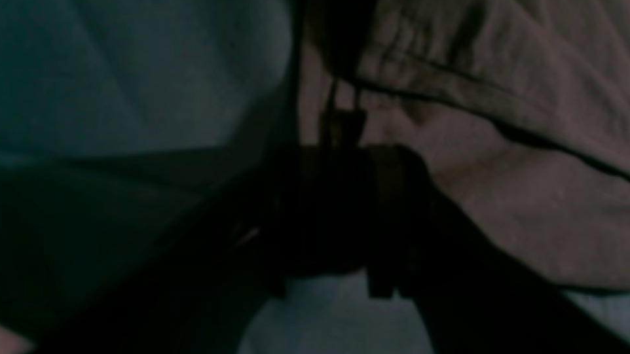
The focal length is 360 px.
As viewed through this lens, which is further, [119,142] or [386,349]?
[386,349]

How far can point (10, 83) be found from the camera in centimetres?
8.4

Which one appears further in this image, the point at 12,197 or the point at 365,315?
the point at 365,315

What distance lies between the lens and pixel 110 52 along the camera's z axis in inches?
3.56

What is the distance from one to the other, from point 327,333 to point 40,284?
77 millimetres

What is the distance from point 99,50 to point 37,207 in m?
0.039

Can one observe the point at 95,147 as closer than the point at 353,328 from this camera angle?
Yes

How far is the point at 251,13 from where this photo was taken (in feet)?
0.334

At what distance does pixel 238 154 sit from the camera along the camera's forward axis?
0.101m

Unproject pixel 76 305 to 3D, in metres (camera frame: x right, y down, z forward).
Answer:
(-0.058, 0.031, 0.089)

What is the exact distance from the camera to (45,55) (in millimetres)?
86

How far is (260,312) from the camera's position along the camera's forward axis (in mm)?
101

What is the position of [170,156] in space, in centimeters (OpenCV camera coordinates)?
(-3.7, -0.5, 9.6)

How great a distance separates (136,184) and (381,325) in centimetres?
8.8

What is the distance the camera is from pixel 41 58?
8.6 centimetres

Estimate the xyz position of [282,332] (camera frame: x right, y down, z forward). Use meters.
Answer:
(-0.010, 0.048, 0.107)

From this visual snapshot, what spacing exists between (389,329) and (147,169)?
0.092m

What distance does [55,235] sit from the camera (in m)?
0.087

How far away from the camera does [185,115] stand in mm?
97

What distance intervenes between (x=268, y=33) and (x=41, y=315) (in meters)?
0.091
